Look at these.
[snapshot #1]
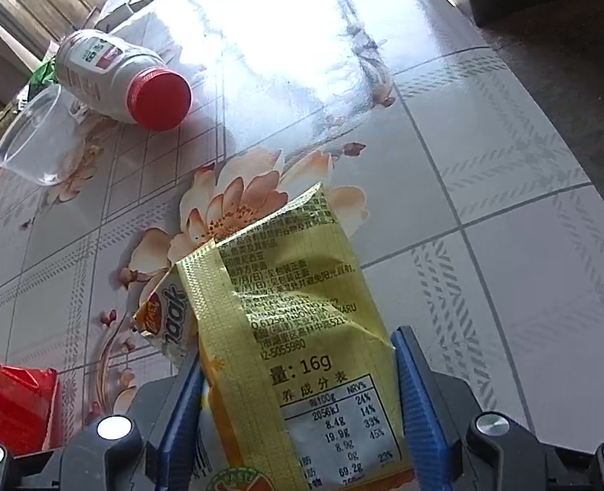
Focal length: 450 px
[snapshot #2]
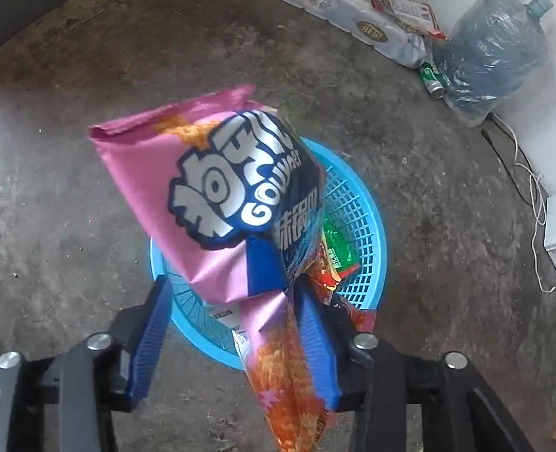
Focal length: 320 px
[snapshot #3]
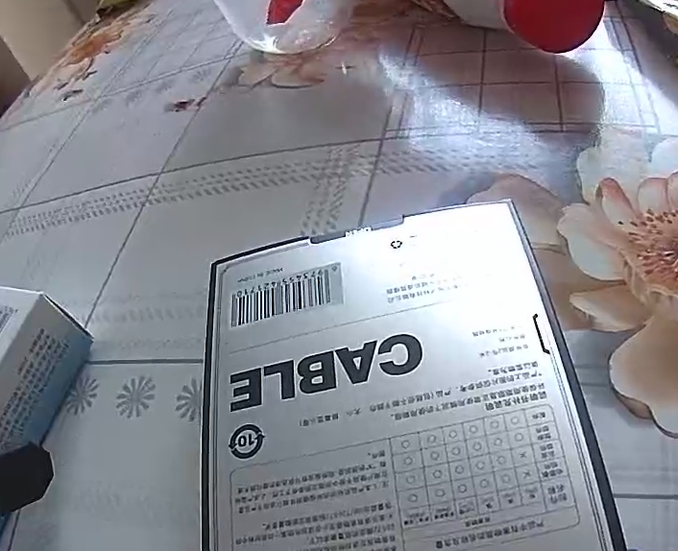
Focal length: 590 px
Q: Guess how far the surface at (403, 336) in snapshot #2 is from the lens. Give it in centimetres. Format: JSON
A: {"estimate_cm": 57.6}
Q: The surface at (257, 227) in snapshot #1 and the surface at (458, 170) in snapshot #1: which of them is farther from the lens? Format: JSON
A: {"estimate": "surface at (458, 170) in snapshot #1"}
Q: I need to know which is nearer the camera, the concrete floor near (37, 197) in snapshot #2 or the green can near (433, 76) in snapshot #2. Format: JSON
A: {"estimate": "concrete floor"}
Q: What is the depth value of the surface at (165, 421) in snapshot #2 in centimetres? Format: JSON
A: {"estimate_cm": 41.1}
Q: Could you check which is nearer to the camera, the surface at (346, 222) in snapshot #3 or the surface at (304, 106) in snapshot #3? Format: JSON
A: {"estimate": "surface at (346, 222) in snapshot #3"}
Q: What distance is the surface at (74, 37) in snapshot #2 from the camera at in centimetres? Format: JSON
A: {"estimate_cm": 50.0}
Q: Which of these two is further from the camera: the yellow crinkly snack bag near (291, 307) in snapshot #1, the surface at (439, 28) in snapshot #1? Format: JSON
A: {"estimate": "surface at (439, 28) in snapshot #1"}
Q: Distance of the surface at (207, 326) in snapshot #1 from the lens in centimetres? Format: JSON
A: {"estimate_cm": 10.6}
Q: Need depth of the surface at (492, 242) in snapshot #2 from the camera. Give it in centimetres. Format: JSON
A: {"estimate_cm": 73.5}
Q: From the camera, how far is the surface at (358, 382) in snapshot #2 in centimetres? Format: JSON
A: {"estimate_cm": 7.1}
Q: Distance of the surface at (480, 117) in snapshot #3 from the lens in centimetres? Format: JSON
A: {"estimate_cm": 21.3}
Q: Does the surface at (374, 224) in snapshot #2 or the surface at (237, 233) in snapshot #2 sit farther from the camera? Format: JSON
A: {"estimate": "surface at (374, 224) in snapshot #2"}
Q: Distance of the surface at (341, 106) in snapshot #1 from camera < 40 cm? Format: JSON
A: {"estimate": true}
